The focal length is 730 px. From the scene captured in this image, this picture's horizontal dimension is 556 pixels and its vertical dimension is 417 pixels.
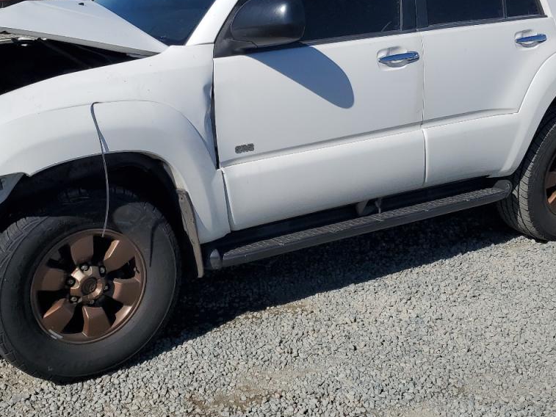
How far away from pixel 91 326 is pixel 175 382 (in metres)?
0.46

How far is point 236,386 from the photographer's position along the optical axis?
330cm

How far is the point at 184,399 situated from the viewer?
126 inches

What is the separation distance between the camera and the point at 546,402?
10.3ft

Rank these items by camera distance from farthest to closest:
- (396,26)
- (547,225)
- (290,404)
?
1. (547,225)
2. (396,26)
3. (290,404)

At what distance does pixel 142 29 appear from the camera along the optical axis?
3.62m

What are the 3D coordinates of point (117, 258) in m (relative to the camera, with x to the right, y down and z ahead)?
(-0.72, 0.22, 3.26)

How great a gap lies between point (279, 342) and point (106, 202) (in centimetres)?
113

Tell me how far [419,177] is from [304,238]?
2.63 ft

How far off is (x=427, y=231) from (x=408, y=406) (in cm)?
205

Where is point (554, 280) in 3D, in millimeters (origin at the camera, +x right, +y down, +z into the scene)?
(1601, 418, 4285)

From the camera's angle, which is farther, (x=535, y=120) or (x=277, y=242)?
(x=535, y=120)

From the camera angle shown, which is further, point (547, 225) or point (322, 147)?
point (547, 225)

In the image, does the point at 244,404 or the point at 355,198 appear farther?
the point at 355,198

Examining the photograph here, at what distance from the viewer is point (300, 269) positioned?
4.45 m

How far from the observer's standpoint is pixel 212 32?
335 cm

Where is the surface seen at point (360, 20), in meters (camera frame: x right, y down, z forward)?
(0.43, -0.97, 3.75)

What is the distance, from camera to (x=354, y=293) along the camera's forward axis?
4.14 meters

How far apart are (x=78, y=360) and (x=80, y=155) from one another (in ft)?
3.05

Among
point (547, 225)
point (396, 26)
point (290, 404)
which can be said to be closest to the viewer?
point (290, 404)

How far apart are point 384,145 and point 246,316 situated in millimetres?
1165

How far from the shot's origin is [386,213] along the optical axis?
4.05 m

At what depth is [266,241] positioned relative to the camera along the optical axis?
366cm
